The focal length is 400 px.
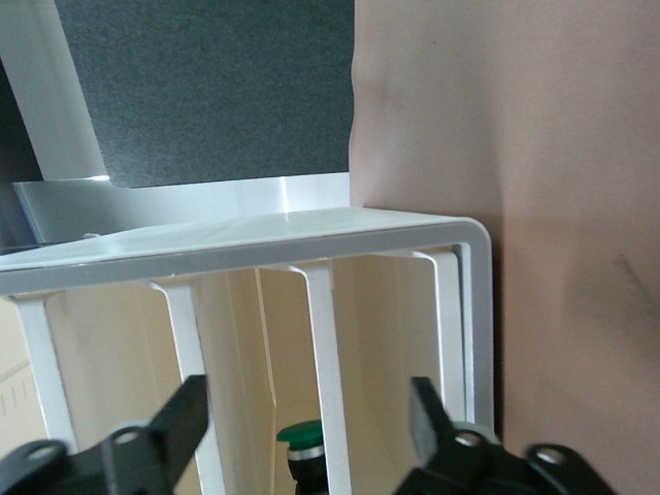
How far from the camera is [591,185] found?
13.8cm

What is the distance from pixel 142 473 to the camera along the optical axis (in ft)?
0.286

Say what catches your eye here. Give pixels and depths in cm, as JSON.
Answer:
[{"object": "button", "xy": [302, 440], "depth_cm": 25.6}]

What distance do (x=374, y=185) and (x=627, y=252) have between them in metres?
0.338

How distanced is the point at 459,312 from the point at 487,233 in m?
0.044

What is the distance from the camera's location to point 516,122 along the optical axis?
17.9cm

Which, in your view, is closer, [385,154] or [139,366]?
[139,366]

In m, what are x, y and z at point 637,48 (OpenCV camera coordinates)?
(0.089, -0.060, 0.117)

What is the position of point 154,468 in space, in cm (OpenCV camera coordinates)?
(-4.0, 4.8, 8.9)

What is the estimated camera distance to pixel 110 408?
22.7cm

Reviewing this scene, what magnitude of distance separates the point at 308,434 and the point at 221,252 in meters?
0.143

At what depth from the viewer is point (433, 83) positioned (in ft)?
0.869

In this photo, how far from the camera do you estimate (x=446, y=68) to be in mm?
245

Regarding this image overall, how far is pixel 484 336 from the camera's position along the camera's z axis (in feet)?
0.683

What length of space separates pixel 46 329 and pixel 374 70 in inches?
14.23

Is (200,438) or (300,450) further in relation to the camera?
(300,450)

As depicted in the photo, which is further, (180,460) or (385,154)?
(385,154)

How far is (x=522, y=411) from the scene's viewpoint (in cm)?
19.5
